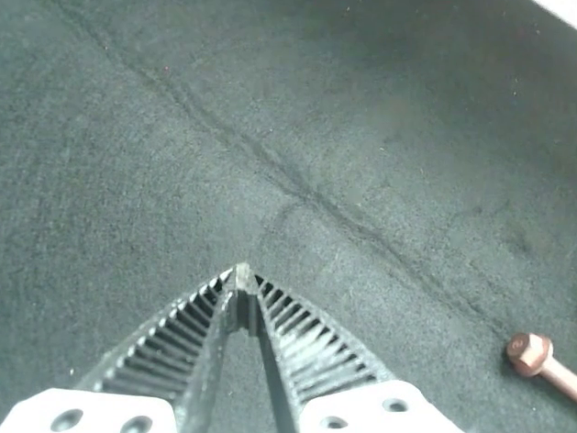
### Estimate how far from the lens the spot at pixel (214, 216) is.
About 7.2 in

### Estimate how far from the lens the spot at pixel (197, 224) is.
About 7.1 in

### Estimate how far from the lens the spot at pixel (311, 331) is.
About 3.8 in

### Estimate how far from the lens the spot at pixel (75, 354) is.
About 5.8 in

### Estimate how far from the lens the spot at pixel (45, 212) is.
About 6.4 in

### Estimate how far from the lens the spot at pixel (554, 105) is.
About 11.3 in

